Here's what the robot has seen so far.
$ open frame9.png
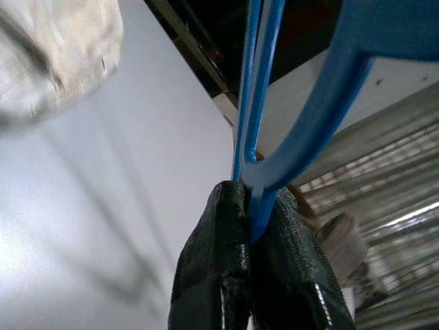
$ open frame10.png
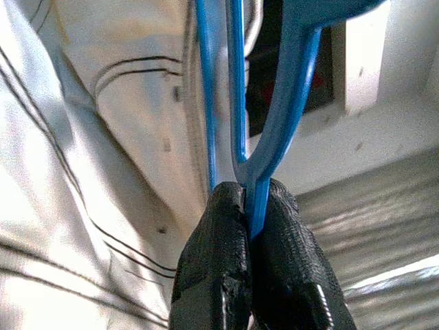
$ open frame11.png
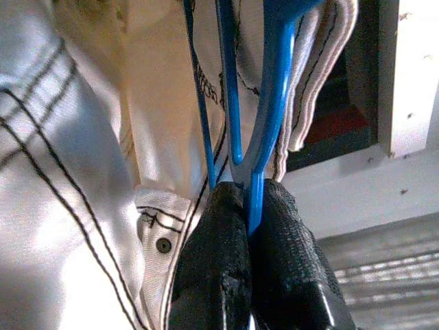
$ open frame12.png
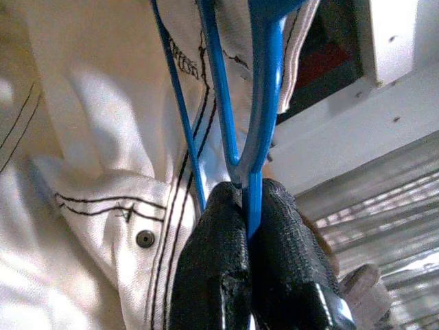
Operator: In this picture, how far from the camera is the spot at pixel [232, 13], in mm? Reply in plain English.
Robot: Measured from the camera, the spot at pixel [232, 13] is 94 mm away.
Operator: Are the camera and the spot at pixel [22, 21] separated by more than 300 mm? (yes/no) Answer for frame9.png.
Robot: No.
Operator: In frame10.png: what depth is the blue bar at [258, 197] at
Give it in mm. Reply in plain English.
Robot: The depth of the blue bar at [258, 197] is 68 mm.
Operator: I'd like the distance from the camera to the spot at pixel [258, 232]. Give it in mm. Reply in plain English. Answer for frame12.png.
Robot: Measured from the camera, the spot at pixel [258, 232] is 69 mm away.
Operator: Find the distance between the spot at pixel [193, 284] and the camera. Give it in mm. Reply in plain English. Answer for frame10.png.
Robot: The distance from the camera to the spot at pixel [193, 284] is 61 mm.
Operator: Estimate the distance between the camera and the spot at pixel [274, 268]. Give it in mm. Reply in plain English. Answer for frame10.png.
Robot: In camera coordinates, the spot at pixel [274, 268] has a depth of 61 mm.
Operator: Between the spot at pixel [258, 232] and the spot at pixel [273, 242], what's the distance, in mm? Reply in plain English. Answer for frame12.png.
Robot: The estimated distance from the spot at pixel [273, 242] to the spot at pixel [258, 232] is 6 mm.
